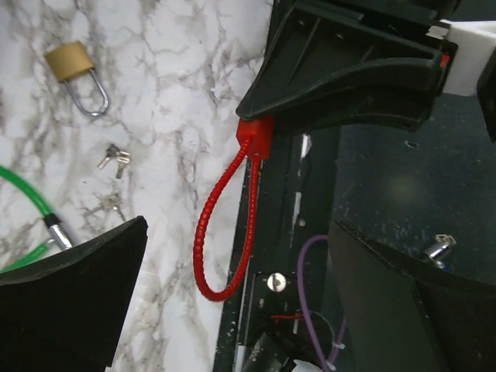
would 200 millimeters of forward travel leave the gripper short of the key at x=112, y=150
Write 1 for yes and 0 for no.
1
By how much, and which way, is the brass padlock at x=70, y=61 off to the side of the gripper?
Left 25.9 centimeters
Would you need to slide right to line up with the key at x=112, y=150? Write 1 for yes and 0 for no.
0
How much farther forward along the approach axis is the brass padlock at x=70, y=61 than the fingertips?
About 34.7 centimeters
